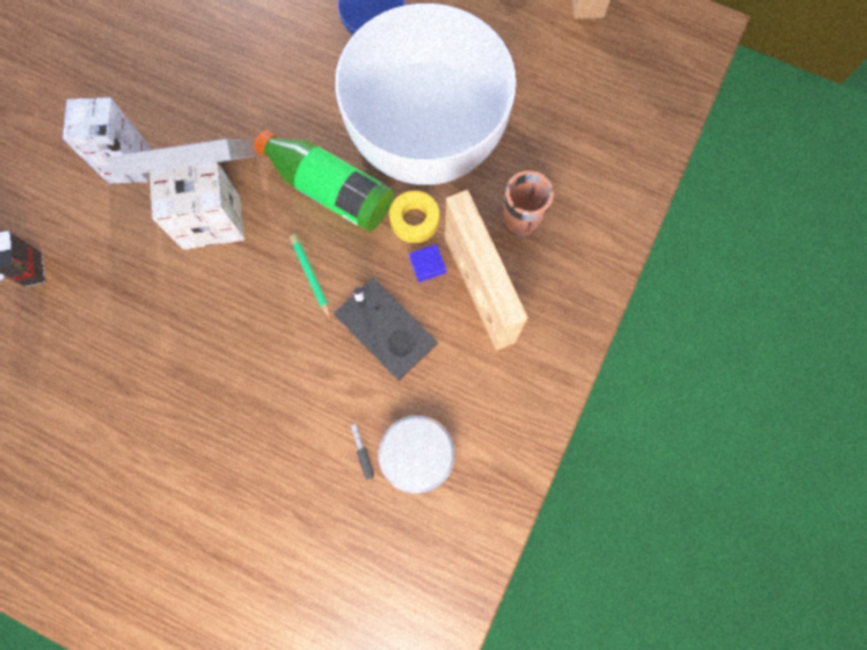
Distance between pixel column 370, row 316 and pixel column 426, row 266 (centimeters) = 9.1 centimeters
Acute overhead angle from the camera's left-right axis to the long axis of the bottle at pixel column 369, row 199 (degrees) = 32°
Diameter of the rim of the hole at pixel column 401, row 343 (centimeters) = 3.3 centimeters
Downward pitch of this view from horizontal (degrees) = 76°
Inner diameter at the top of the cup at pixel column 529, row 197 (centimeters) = 4.7 centimeters
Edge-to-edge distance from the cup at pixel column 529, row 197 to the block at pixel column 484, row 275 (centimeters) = 4.5 centimeters
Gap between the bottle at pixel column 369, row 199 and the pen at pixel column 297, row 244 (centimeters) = 4.9 centimeters
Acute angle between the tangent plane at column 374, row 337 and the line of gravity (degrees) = 90°
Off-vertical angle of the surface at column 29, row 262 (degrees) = 0°
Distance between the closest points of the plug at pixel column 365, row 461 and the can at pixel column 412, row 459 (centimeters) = 1.0 centimeters
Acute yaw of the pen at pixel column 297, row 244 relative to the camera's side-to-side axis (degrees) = 65°
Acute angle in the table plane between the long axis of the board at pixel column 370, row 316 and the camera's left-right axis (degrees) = 46°
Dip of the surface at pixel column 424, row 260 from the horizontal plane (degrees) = 0°
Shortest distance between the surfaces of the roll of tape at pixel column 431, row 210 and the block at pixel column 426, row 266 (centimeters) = 1.5 centimeters
